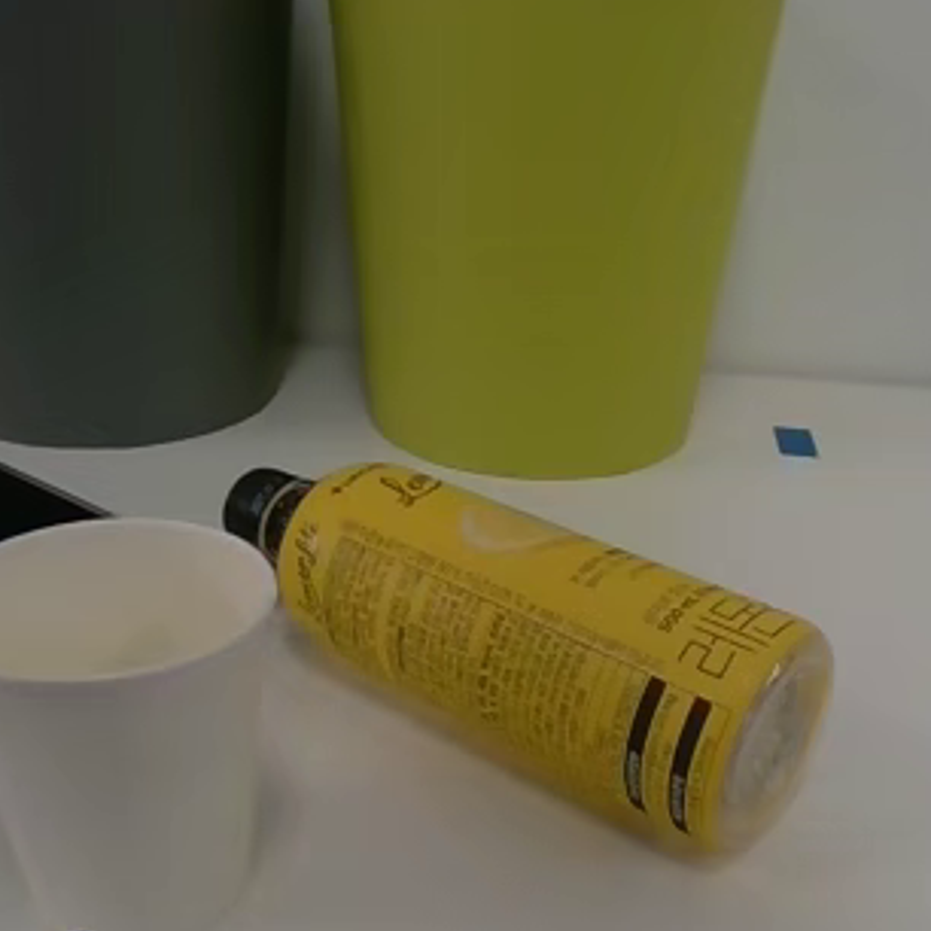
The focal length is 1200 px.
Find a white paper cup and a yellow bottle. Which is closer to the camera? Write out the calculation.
White paper cup: pixel (114, 713), depth: about 23.4 cm
Yellow bottle: pixel (667, 707), depth: about 29.0 cm
Compare the depths: 23.4 < 29.0
Closer to the camera: white paper cup
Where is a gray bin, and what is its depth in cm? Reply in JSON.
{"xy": [74, 132], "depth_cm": 45.4}
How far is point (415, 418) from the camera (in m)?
0.541
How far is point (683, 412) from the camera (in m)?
0.562
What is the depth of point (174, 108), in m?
0.466
